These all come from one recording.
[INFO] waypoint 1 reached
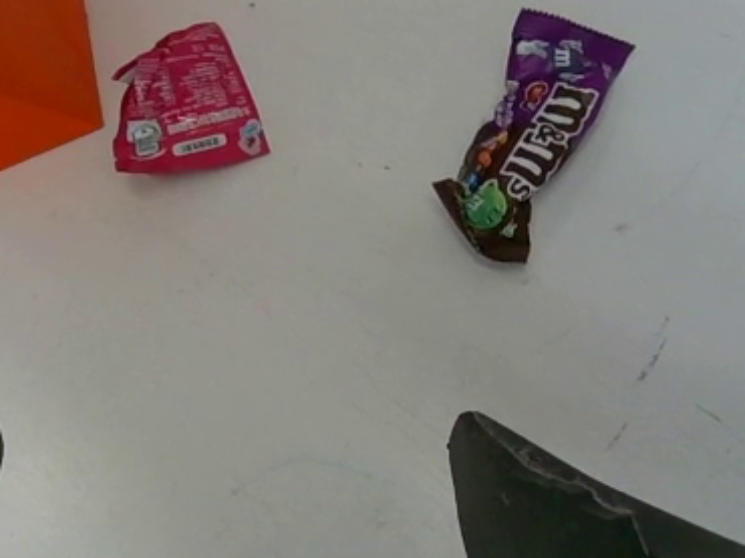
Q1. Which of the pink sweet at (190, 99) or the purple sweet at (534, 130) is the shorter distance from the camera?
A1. the purple sweet

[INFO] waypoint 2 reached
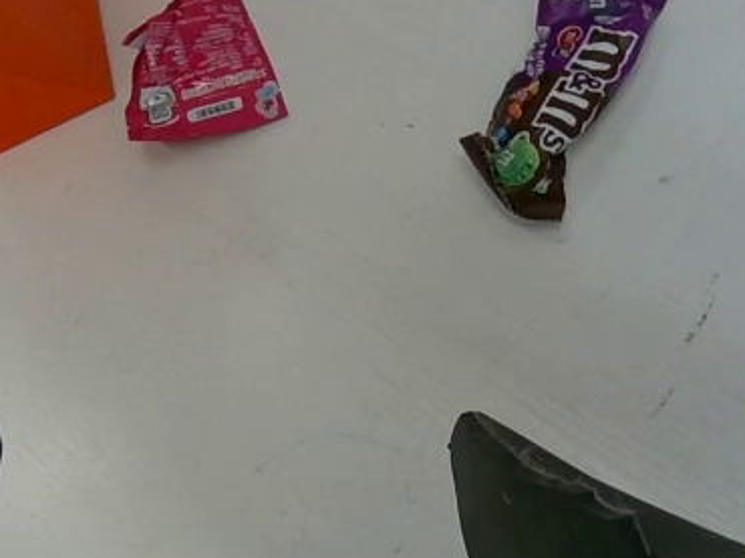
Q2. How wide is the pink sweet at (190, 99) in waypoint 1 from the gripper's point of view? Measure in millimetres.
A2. 82 millimetres

